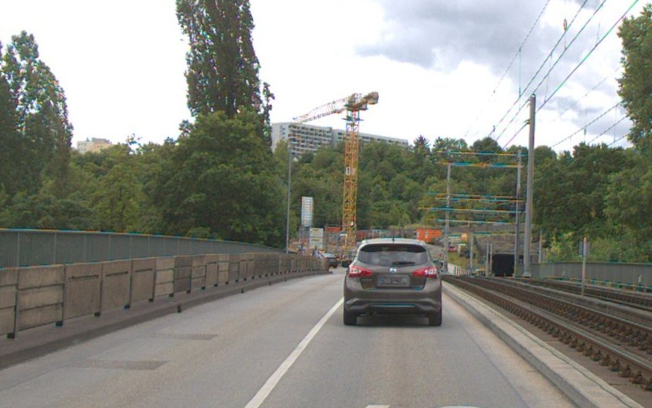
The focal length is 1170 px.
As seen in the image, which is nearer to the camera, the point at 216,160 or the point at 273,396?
the point at 273,396

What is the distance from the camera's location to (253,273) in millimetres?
39542

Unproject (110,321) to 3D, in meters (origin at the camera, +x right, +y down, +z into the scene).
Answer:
(-3.29, 1.71, 18.24)

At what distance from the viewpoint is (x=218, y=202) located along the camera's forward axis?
3105 inches

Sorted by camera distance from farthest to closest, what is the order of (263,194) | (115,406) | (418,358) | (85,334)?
(263,194), (85,334), (418,358), (115,406)

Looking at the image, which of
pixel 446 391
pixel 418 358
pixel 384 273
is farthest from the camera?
pixel 384 273

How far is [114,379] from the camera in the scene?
40.6 ft

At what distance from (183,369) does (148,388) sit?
5.45ft

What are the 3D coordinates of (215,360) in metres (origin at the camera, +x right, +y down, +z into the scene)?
(-1.34, 1.82, 14.38)

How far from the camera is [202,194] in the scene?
79.0 m

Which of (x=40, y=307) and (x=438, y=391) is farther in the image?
(x=40, y=307)

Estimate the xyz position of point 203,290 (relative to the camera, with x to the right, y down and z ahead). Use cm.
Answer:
(-298, 203, 2894)

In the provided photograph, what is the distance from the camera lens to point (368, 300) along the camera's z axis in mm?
19821

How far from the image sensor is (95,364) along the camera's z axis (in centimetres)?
1384

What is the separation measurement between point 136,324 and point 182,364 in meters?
6.08

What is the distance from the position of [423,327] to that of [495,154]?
59.4 metres

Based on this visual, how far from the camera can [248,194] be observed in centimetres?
7938

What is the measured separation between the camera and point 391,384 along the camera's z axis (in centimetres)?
1206

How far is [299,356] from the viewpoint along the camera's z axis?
1517 centimetres

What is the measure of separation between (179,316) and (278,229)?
57537 millimetres

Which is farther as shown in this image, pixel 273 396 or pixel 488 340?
pixel 488 340

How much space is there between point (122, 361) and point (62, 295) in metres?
2.82

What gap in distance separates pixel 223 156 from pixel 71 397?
228 feet
